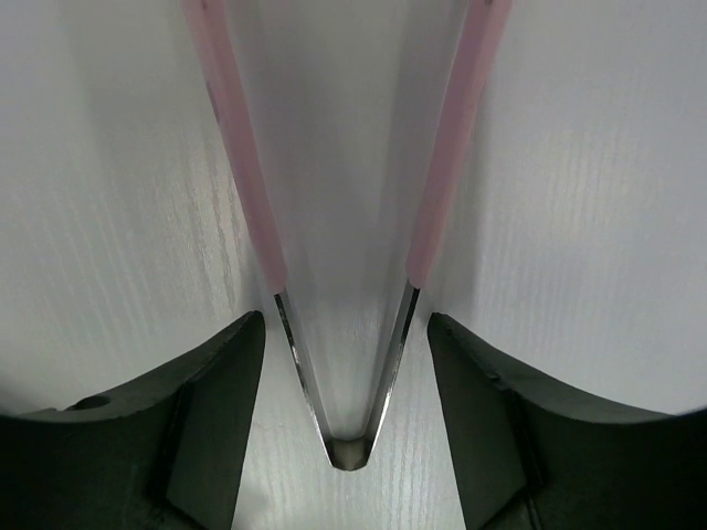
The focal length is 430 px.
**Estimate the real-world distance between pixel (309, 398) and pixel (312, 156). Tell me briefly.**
Roughly 92 mm in a straight line.

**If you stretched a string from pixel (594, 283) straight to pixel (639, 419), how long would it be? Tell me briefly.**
97 mm

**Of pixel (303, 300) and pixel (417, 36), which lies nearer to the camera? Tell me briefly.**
I'd say pixel (417, 36).

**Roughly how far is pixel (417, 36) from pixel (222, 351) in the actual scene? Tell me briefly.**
Somewhere around 96 mm.

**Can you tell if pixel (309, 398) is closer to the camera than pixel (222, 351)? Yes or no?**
No.

